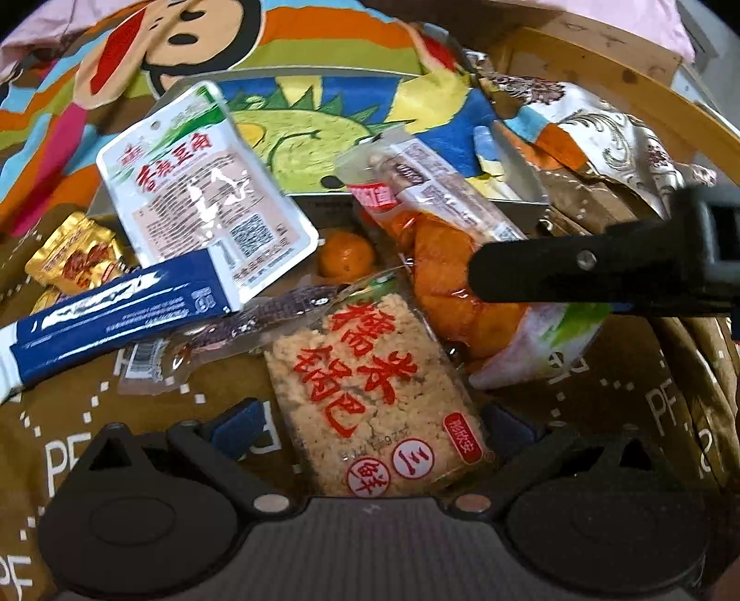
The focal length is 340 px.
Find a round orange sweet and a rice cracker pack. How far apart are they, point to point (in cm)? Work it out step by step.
Round orange sweet: at (347, 254), depth ≈ 19.4 cm
Rice cracker pack: at (375, 393), depth ≈ 13.3 cm
Offset in the image plane ≈ 6.8 cm
Depth offset = 19.4 - 13.3 = 6.1 cm
Total distance = √(offset in the image plane² + depth offset²) = √(6.8² + 6.1²) = 9.1 cm
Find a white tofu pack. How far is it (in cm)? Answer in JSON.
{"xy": [204, 194], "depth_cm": 17.9}
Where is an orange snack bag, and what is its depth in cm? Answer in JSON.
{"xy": [458, 296], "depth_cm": 15.2}
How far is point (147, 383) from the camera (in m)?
0.129
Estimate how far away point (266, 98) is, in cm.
32.6
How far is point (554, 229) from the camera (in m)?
0.240
